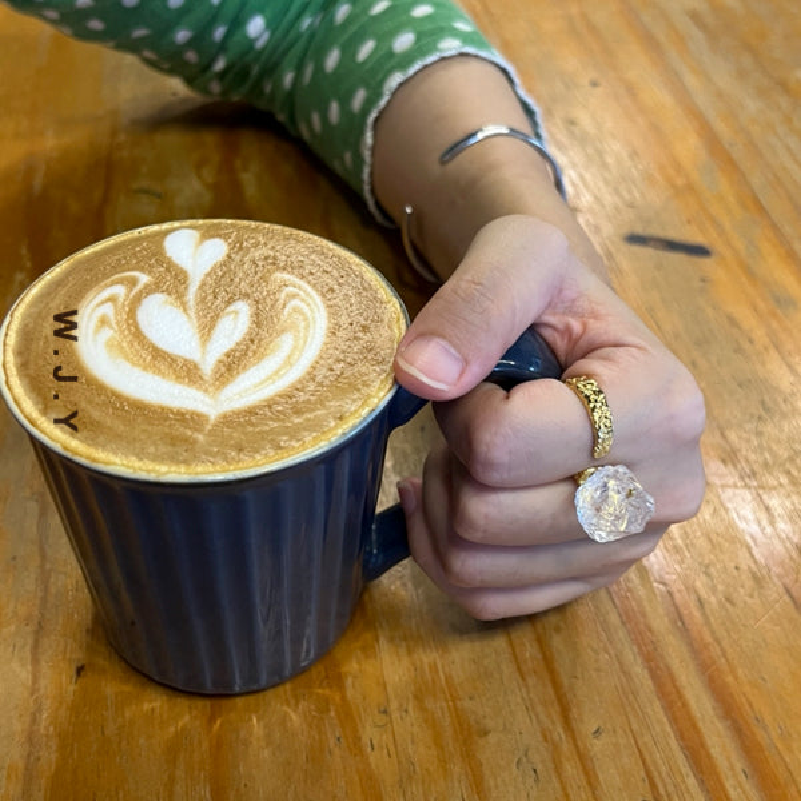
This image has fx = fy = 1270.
Q1. the depth at the white crystal ring at <612, 503>?
A1. 11.3 inches

Q2. the depth at the thin silver bracelet at <450, 158>?
A2. 15.1 inches

Q3. the depth at the gold textured ring at <594, 413>?
A3. 11.1 inches

Q4. the depth at the mug handle at <406, 406>?
A4. 10.7 inches

Q5. the depth at the surface at <354, 381>?
A5. 10.3 inches

Q6. the depth at the surface at <466, 91>?
A6. 15.4 inches

Q7. Can you see whether the surface at <409, 541> or the surface at <190, 446> is farther from the camera?
A7. the surface at <409, 541>

